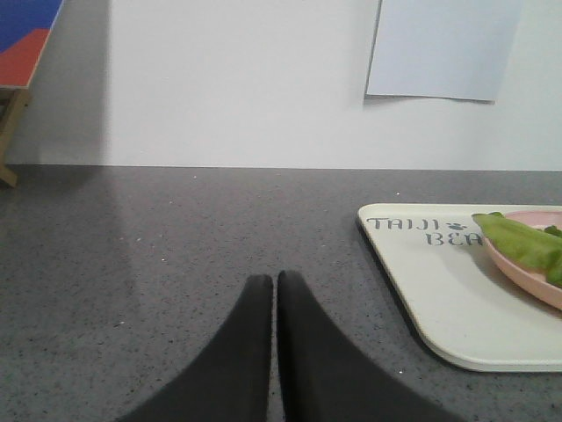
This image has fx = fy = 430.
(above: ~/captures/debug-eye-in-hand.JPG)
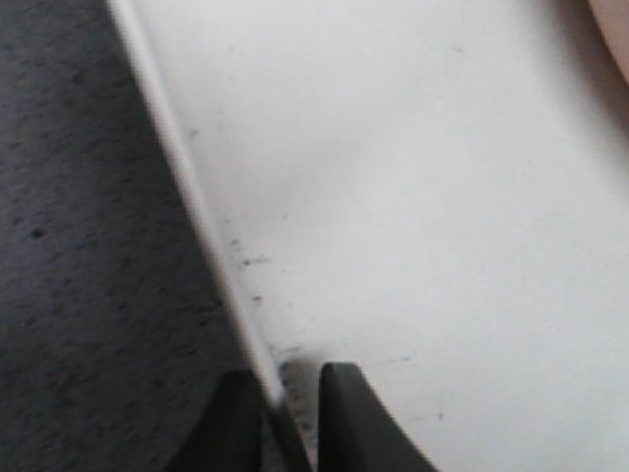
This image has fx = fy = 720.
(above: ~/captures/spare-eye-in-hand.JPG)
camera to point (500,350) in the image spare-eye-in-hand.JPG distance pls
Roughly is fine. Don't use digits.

Fifteen centimetres

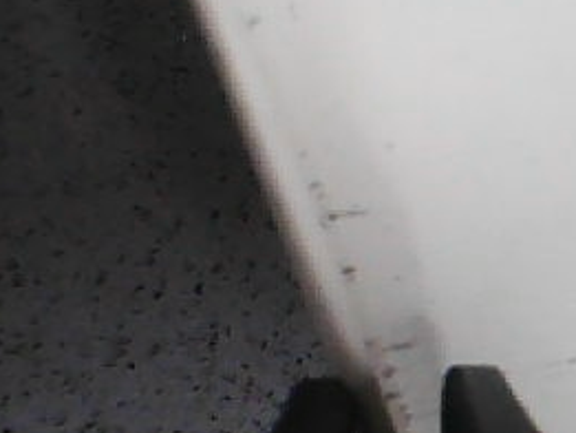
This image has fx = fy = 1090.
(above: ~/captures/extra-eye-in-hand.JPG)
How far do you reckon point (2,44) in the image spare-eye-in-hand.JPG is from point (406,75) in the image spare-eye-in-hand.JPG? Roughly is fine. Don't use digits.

Sixteen centimetres

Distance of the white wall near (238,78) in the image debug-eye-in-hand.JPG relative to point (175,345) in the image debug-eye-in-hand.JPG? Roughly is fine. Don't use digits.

Forty-four centimetres

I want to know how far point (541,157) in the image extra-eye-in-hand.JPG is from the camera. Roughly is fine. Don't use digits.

Fourteen centimetres

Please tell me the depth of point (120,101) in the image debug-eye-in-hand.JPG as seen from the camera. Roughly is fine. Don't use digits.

Sixty-four centimetres

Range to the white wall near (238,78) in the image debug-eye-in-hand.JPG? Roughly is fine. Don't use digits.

Sixty-four centimetres

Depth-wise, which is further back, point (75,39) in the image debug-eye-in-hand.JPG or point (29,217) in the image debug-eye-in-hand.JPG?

Point (75,39) in the image debug-eye-in-hand.JPG

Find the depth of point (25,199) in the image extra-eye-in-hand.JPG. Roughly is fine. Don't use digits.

Twenty-four centimetres

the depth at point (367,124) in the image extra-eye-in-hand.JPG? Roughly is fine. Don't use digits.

Fourteen centimetres

